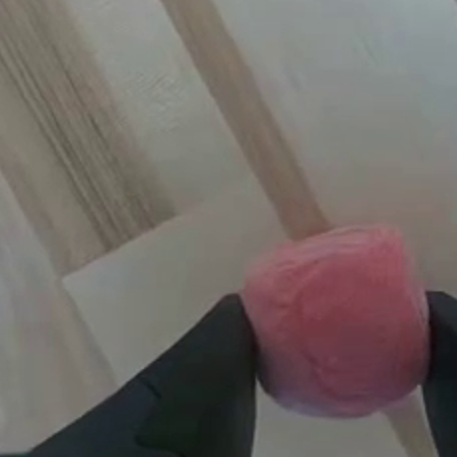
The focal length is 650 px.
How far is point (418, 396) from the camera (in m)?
0.118
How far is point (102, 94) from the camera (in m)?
0.123
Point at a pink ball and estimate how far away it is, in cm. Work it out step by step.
Location: (334, 294)
Edge pixels: (319, 236), (360, 415)
Span in pixels = sqrt((360 - 319)^2 + (415 - 236)^2) = 184 px
Actual span ≈ 2.8 cm
Depth = focal length * actual span / span in pixels = 650 * 2.8 / 184 = 9.9 cm
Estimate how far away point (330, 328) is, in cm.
9.5
